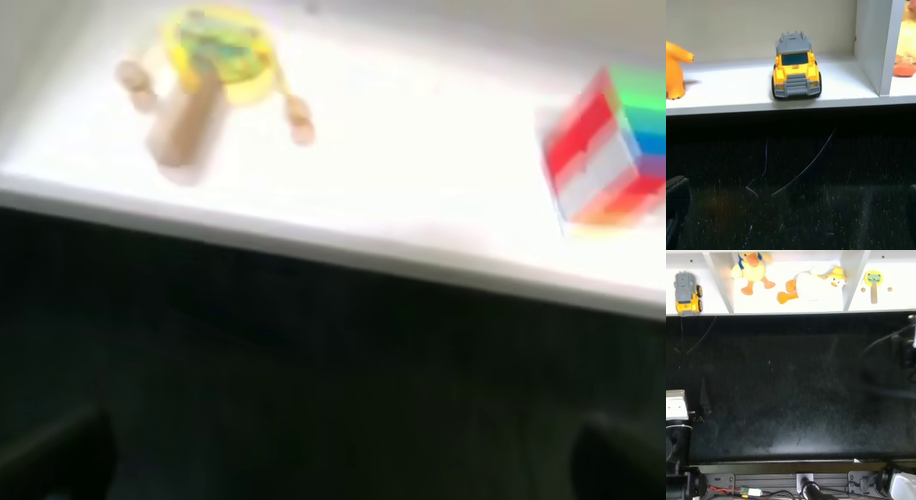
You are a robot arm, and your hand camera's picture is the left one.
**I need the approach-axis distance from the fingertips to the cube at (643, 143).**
About 12.6 centimeters.

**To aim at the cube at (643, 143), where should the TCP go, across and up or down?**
Right: 12.0 centimeters, up: 2.7 centimeters.

